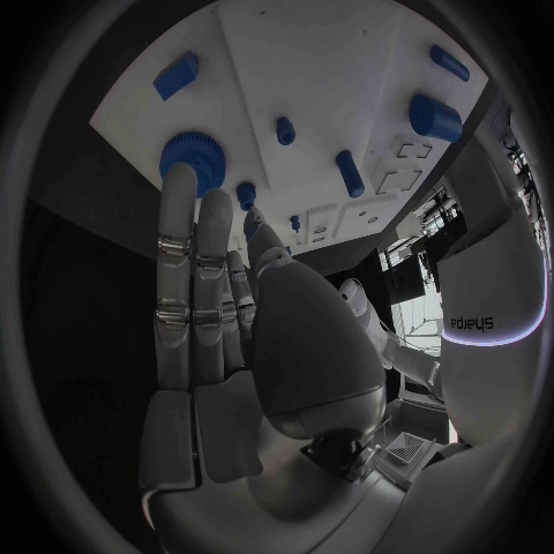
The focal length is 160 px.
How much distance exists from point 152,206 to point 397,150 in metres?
0.30

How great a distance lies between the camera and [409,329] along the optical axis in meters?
2.18

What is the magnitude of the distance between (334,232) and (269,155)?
229 millimetres

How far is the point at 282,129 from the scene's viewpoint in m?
0.09

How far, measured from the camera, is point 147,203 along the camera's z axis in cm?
14.5

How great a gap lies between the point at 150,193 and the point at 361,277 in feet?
5.31

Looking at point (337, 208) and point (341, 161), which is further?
point (337, 208)

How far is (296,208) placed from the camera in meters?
0.22

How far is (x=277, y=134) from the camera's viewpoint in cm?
9.4

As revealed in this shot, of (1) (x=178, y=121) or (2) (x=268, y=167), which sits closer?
(1) (x=178, y=121)

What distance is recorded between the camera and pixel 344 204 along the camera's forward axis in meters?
0.23

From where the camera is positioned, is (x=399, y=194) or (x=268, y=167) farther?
(x=399, y=194)

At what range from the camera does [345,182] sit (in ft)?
0.42

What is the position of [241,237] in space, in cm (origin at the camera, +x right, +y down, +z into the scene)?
(-5.4, -5.4, 26.2)

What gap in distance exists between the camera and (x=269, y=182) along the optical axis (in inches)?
6.05

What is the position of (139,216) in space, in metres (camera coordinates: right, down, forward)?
(-0.180, -0.064, 0.155)

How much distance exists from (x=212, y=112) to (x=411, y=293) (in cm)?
169.8

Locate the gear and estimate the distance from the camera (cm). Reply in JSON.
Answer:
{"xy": [191, 156], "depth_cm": 10.2}
